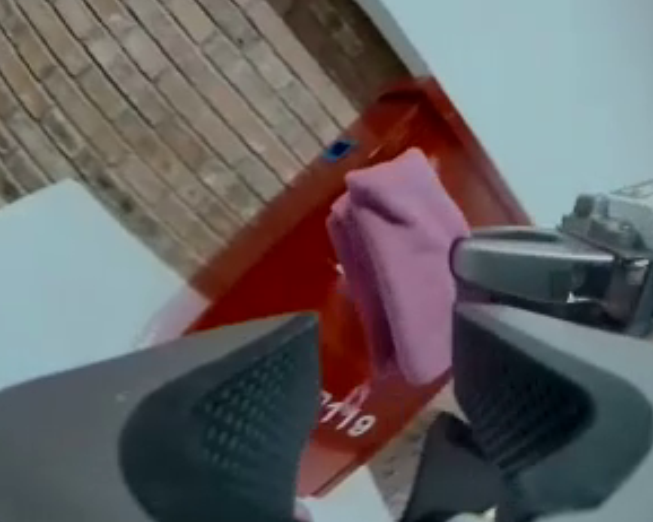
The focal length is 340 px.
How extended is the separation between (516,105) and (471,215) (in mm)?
465

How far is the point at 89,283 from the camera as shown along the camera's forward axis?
1.684 ft

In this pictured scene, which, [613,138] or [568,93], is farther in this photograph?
[613,138]

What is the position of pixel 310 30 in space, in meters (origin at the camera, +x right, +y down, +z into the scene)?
(-0.050, -0.485, 0.626)

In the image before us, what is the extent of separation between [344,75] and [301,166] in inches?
8.96

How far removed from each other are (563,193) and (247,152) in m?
0.833

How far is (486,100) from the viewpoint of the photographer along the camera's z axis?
0.635 meters

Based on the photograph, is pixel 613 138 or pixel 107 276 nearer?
pixel 107 276

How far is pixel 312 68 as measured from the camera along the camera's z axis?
664 millimetres

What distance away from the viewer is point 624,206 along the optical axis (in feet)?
0.588

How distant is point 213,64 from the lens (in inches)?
24.30

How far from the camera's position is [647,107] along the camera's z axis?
2.640ft

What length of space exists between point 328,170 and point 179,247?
0.474m

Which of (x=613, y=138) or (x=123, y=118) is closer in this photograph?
(x=123, y=118)

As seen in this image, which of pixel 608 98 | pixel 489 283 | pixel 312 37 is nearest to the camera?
pixel 489 283

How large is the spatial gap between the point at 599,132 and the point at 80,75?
133.8cm

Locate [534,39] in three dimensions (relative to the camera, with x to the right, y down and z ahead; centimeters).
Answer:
(49.7, -50.5, 60.2)

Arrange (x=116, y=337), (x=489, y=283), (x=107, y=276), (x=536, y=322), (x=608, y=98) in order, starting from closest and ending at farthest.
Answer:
1. (x=536, y=322)
2. (x=489, y=283)
3. (x=116, y=337)
4. (x=107, y=276)
5. (x=608, y=98)

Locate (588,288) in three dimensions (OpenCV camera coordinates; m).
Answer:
(0.155, 0.027, 0.178)

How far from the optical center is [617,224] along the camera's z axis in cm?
18.4

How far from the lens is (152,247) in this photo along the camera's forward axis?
738 millimetres

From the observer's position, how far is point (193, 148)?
26.64 inches

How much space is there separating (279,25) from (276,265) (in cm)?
54.6
